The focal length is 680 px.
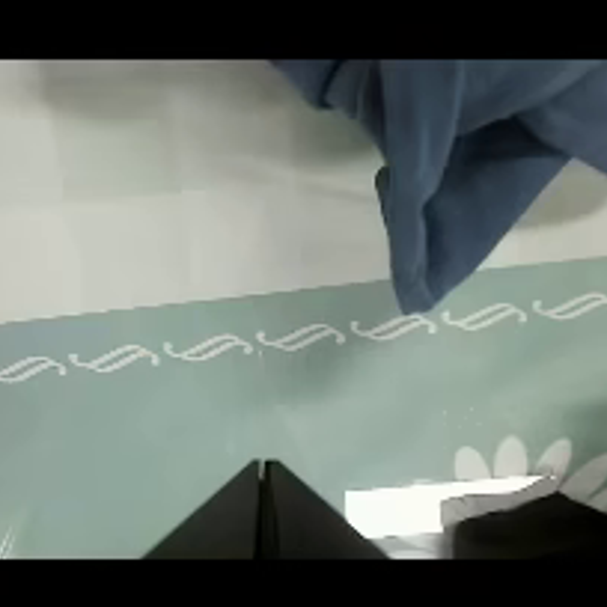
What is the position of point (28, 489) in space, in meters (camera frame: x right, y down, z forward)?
(-0.117, 0.079, 0.280)

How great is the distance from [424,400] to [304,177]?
4.22 inches

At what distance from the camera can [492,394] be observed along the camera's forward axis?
0.294 m

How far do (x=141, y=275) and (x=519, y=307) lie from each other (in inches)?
5.96

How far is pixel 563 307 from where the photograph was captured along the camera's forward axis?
0.937ft

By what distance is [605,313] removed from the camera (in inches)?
11.36

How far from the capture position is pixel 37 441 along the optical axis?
27.4 cm

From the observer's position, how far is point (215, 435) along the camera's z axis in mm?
286

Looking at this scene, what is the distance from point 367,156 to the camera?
0.257 metres

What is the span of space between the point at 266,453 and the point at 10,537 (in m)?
0.119

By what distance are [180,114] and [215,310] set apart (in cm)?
7.4

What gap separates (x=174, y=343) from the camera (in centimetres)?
27.0

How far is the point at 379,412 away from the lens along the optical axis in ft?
0.955

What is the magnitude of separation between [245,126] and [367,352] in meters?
0.101

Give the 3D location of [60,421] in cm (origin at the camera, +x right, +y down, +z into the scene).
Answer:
(-10.0, 4.8, 27.2)

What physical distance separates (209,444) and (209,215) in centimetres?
9.9

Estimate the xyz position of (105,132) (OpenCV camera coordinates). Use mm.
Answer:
(-69, -60, 238)

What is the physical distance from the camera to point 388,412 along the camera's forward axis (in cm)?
29.1
